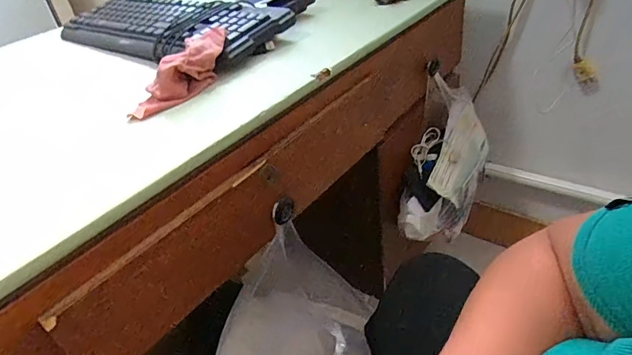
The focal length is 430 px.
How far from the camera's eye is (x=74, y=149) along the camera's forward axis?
470mm

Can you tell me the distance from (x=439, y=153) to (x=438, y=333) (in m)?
0.326

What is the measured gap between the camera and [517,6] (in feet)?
2.783

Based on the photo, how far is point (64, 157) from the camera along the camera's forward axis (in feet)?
1.524

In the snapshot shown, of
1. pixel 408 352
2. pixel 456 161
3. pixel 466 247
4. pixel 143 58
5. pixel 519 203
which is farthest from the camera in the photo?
pixel 466 247

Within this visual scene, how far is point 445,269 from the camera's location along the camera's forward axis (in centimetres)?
67.5

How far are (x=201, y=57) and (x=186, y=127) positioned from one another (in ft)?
0.279

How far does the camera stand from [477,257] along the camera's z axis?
1.288 m

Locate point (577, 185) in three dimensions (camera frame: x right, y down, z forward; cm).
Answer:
(62.0, 1.9, 102.9)

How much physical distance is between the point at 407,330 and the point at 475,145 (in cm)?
39.2

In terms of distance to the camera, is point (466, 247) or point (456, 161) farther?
point (466, 247)

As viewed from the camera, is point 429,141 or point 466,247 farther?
point 466,247

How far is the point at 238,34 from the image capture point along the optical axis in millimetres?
584

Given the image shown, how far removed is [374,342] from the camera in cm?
70.4

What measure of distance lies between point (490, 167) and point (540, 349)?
83.6cm

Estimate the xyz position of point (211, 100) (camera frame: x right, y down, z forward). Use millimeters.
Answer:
(-125, -92, 518)

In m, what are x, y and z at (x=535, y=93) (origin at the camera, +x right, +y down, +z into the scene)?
(0.503, -0.194, 0.996)

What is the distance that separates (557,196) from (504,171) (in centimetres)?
14.4

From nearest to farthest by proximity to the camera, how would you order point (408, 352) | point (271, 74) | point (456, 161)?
point (408, 352) → point (456, 161) → point (271, 74)

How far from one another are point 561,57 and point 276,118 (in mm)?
694

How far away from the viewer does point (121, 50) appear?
0.671 metres

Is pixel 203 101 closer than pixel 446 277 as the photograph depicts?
Yes

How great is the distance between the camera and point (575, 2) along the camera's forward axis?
0.788 metres
